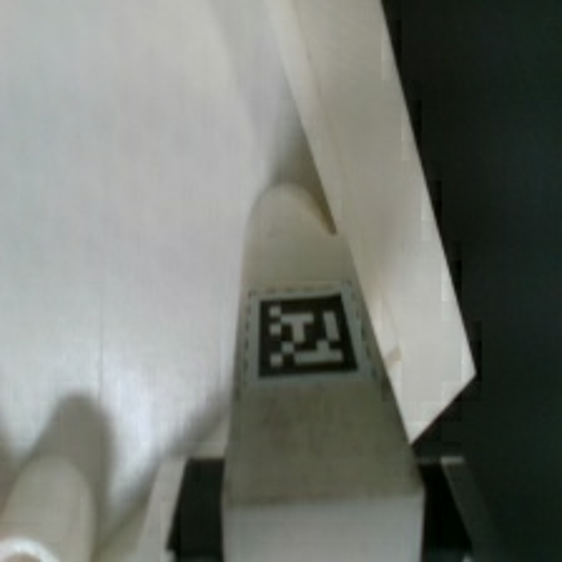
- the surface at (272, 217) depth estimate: 13 cm.
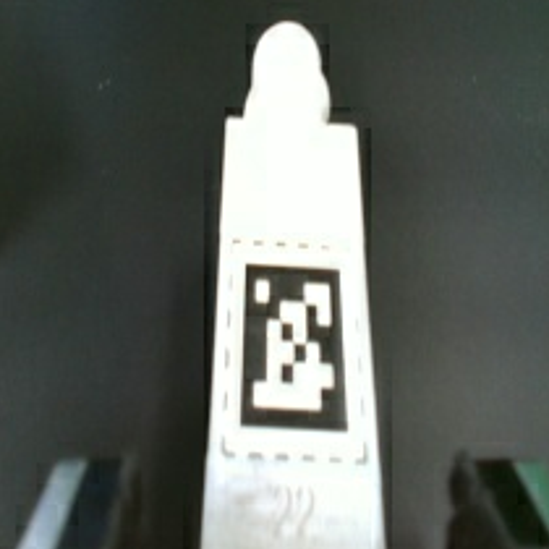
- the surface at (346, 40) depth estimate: 15 cm.
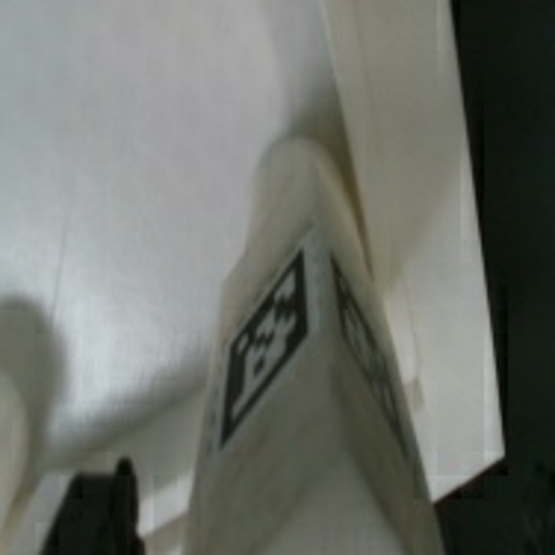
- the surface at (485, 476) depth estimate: 17 cm.
